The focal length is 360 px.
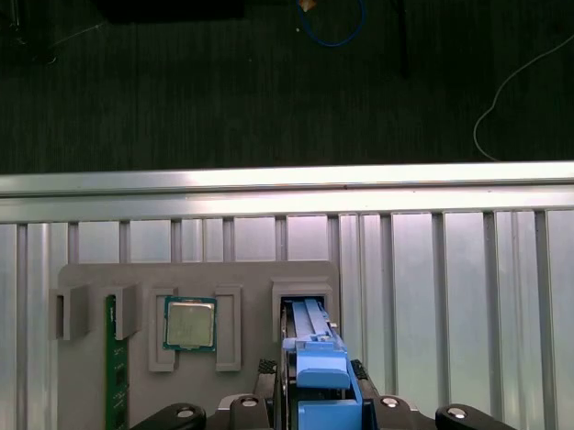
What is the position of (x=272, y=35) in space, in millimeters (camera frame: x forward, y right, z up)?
(1119, -45, 554)

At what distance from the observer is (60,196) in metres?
0.275

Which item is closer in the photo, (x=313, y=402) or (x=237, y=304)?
(x=313, y=402)

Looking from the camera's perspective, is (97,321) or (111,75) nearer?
(97,321)

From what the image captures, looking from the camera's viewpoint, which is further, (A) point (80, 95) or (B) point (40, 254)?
(A) point (80, 95)

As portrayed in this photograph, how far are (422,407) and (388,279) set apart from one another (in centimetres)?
9.9

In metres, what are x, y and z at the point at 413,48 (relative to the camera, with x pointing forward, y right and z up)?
(1.127, 0.395, 0.520)

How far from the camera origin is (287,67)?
3.654 ft

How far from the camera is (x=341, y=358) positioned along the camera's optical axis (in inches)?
4.97

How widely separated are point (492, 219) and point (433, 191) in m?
0.051

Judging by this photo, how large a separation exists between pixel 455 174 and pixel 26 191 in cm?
32.7

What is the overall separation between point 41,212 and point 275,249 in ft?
0.590

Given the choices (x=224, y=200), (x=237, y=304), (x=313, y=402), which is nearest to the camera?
(x=313, y=402)

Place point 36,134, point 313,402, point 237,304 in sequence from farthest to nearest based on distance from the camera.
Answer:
point 36,134
point 237,304
point 313,402

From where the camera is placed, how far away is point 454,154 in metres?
1.112

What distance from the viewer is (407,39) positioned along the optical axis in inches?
44.36

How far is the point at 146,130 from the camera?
1.101 meters

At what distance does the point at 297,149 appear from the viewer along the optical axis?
1.103 meters

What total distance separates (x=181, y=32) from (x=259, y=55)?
250mm

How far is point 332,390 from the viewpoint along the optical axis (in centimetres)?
11.9

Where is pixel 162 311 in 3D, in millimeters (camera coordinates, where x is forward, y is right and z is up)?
(255, -88, -68)

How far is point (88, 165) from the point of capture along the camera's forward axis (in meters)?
1.099

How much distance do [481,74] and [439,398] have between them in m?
1.147
